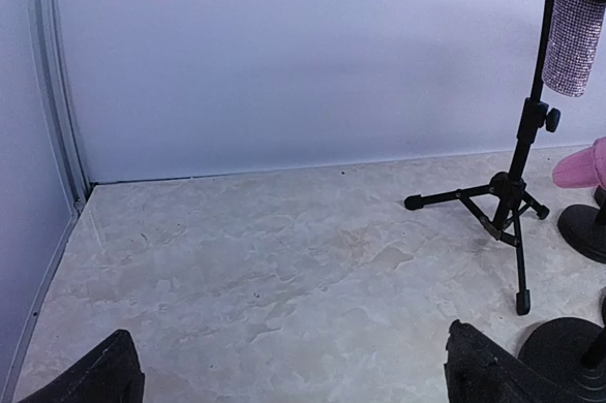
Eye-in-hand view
From the end effector fingertips to the tripod stand at 510,196 it is 30.9 centimeters.
To be in line with the glittery microphone at 577,27, the fingertips should slide 18.8 centimeters to the right.
The fingertips would come level with the glittery microphone at 577,27 after a forward move of 13.3 centimeters.
To line up on the glittery microphone at 577,27, the camera view shows the gripper should go up.
